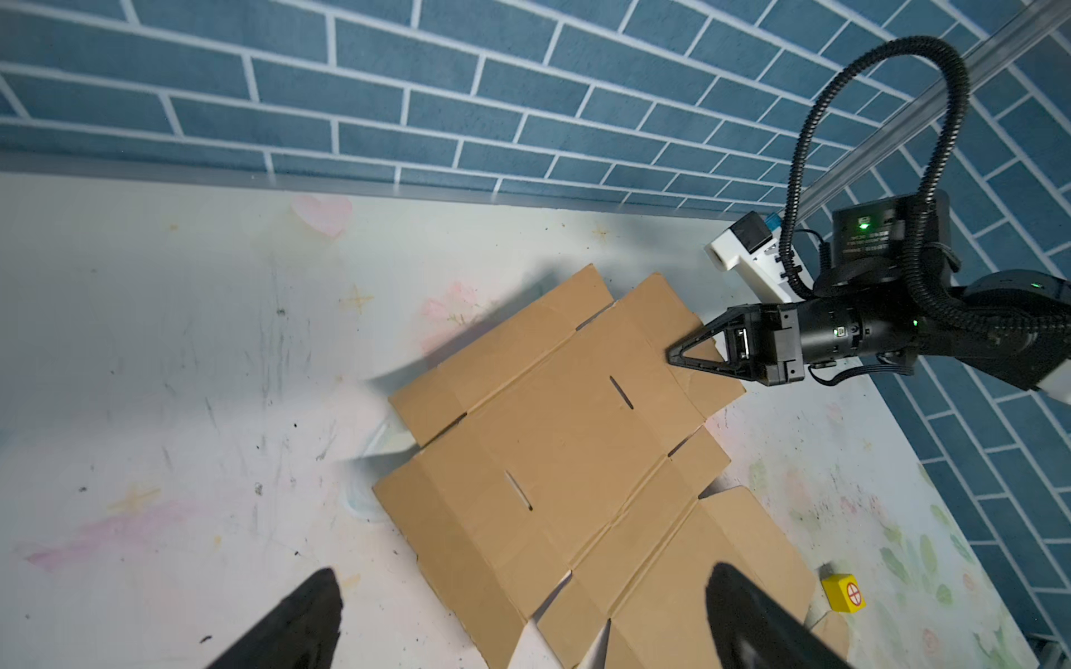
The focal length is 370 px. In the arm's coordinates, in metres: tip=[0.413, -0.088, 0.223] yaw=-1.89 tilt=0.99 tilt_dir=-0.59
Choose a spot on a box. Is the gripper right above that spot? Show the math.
Box: at (544, 505)
Going straight down, the gripper lands at: (400, 576)
Offset right in the image: about 0.111 m
Offset up in the image: about 0.049 m
Image right, in the arm's axes = (cos(yaw), sin(yaw)) = (cos(-1.89), sin(-1.89)) = (-0.314, -0.949)
Image up, in the arm's axes = (-sin(yaw), cos(yaw)) = (0.949, -0.314)
Move = offset right * image right + offset up * image up = 0.111 * (-0.314, -0.949) + 0.049 * (0.949, -0.314) = (0.012, -0.121) m
Goal = tip + move = (0.413, -0.088) + (0.012, -0.121) = (0.425, -0.209) m
Distance to move = sqrt(0.012^2 + (-0.121)^2) = 0.122 m
Lined up (within 0.02 m)? 0.122 >= 0.02, so no
